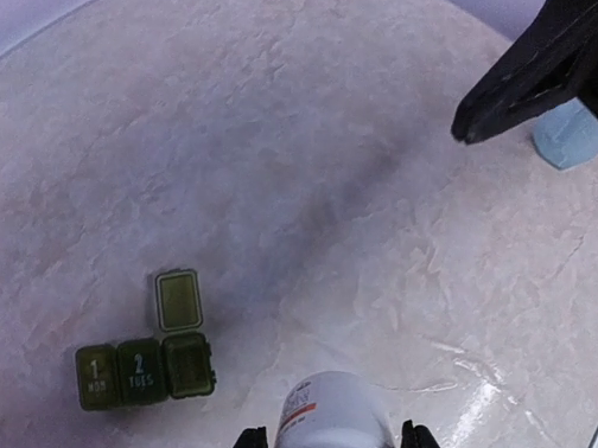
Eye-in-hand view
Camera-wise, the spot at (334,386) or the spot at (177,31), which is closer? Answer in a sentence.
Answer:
The spot at (334,386) is nearer.
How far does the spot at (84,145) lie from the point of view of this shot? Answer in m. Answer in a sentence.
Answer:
I'd say 0.334 m.
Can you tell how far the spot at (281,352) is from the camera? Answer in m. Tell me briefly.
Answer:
Around 0.273 m.
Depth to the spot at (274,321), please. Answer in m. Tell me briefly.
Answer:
0.283 m from the camera.
